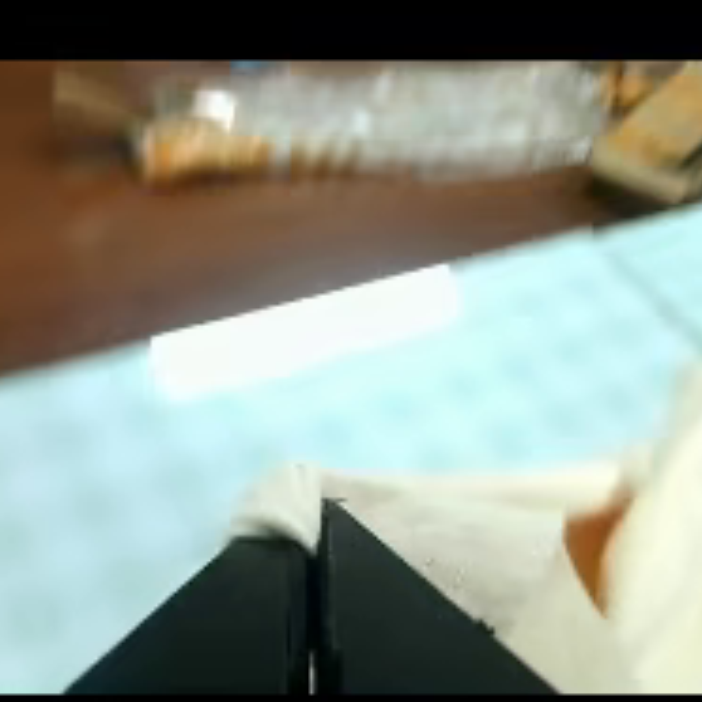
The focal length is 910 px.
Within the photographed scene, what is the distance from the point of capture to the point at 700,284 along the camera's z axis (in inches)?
44.18

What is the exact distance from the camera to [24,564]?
67.9 cm

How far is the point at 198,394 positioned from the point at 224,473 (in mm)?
89

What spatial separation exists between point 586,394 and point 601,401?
0.017 meters

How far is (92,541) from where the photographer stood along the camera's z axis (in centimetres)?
70.6

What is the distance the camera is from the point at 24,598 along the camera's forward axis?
0.661 metres

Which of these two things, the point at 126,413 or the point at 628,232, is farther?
the point at 628,232

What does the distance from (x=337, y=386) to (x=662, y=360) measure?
383mm

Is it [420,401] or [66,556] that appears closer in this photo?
[66,556]

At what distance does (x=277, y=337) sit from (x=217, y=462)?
165 mm

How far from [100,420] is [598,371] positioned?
521mm

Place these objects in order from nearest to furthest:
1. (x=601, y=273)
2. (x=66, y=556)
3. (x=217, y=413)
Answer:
(x=66, y=556) < (x=217, y=413) < (x=601, y=273)

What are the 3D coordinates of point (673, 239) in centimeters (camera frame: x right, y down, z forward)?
(41.0, -14.2, 117.5)

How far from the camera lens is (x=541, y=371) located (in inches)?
37.64

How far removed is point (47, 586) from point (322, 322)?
38.7 cm

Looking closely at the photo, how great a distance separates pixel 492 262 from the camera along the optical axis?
41.54 inches

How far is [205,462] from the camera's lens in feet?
2.568

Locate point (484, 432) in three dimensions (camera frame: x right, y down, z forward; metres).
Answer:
(0.130, 0.079, 0.882)

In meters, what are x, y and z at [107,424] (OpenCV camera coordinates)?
(-0.213, 0.064, 0.785)

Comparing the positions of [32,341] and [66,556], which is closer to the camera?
[66,556]

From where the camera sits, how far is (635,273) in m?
1.107

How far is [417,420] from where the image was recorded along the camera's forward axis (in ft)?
2.856

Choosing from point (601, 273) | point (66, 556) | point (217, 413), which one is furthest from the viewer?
point (601, 273)
